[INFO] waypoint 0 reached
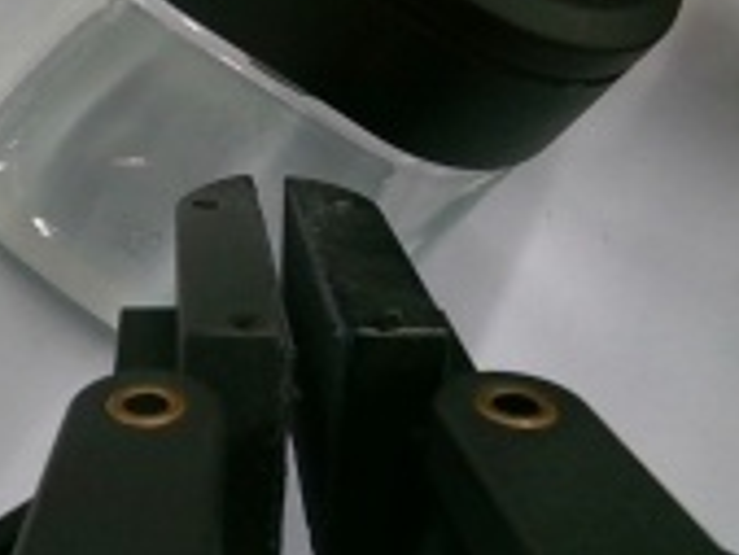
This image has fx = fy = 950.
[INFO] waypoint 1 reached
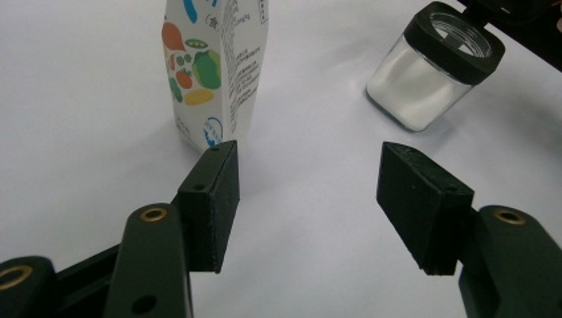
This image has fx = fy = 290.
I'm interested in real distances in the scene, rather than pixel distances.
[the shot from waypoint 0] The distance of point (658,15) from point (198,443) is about 0.067 m.
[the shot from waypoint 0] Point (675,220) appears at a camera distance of 0.225 m.
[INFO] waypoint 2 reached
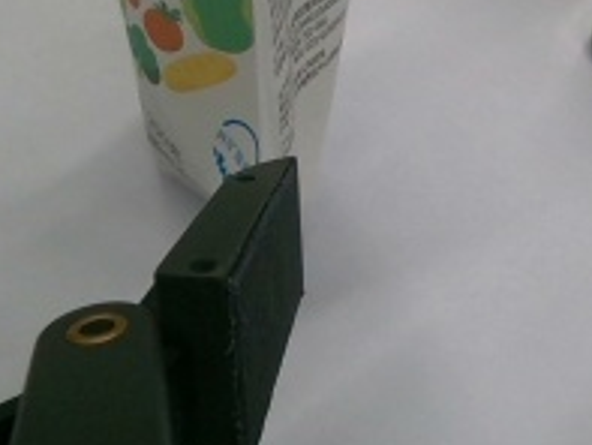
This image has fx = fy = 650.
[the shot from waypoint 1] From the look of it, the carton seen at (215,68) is 0.140 m from the camera.
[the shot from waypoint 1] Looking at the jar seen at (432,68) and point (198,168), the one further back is the jar seen at (432,68).
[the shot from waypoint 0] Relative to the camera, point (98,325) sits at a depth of 0.145 m.
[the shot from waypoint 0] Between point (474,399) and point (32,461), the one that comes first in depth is point (474,399).
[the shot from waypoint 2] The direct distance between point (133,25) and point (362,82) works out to 0.094 m.
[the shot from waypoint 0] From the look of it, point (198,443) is 0.068 m from the camera.
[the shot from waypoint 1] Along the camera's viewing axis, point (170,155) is 0.189 m out.
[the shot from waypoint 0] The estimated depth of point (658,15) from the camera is 0.104 m.
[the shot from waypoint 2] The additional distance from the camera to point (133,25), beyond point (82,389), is 0.092 m.
